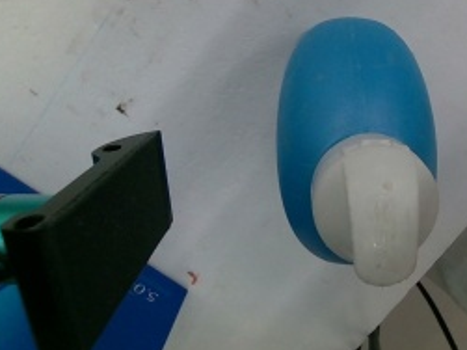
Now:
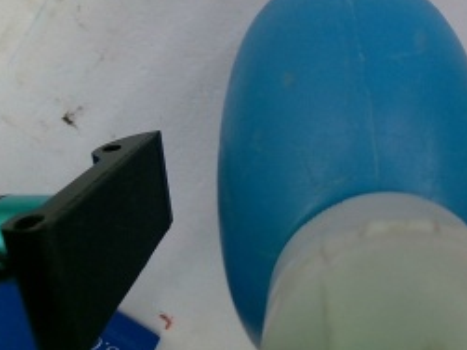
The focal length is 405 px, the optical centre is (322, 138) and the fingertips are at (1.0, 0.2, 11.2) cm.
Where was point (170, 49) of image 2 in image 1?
[205, 54]
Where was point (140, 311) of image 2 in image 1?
[171, 269]
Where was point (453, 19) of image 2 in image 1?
[430, 35]
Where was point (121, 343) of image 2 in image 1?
[159, 291]
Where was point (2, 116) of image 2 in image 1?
[68, 105]
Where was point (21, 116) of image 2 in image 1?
[83, 106]
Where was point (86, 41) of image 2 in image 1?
[139, 47]
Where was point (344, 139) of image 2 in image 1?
[350, 108]
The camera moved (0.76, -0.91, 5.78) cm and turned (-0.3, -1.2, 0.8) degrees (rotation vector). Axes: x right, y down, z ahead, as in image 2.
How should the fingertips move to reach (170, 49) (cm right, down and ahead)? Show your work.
Same point in image 1: (205, 54)
Lens distortion: small
Without the rotation = (205, 54) rotated by (0.3, 1.2, -0.8) degrees = (213, 54)
Shift in x = 213 - 170 = 43 px
Pixels from centre = 213 - 322 = -109 px
Depth = (focal length * move right - pixels from centre * move ahead) / shift = (405 * 0.76 - (-109) * 5.78) / 43 = (307.8 - (-630.02)) / 43 = 937.82 / 43 = 21.8 cm
Right of the camera = (x - centre x) * depth / focal length = (170 - 322) * 21.8 / 405 = -8.2 cm
Down from the camera = (y - centre y) * depth / focal length = (49 - 138) * 21.8 / 405 = -4.8 cm
Offset = (right, down, depth) - fingertips = (-8.2, -4.8, 21.8) - (1.0, 0.2, 11.2) = (-9.2, -5.0, 10.6) cm
Would the fingertips close on that exact spot? no
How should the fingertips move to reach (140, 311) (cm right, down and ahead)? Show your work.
Same point in image 1: (171, 269)
Lens distortion: small
Without the rotation = (171, 269) rotated by (0.3, 1.2, -0.8) degrees = (183, 268)
Shift in x = 183 - 140 = 43 px
Pixels from centre = 183 - 322 = -139 px
Depth = (focal length * move right - pixels from centre * move ahead) / shift = (405 * 0.76 - (-139) * 5.78) / 43 = (307.8 - (-803.42)) / 43 = 1111.22 / 43 = 25.8 cm
Right of the camera ~ -11.7 cm
Down from the camera ~ 11.2 cm
Offset = (right, down, depth) - fingertips = (-11.7, 11.2, 25.8) - (1.0, 0.2, 11.2) = (-12.7, 11.0, 14.6) cm
Would the fingertips close on that exact spot? no
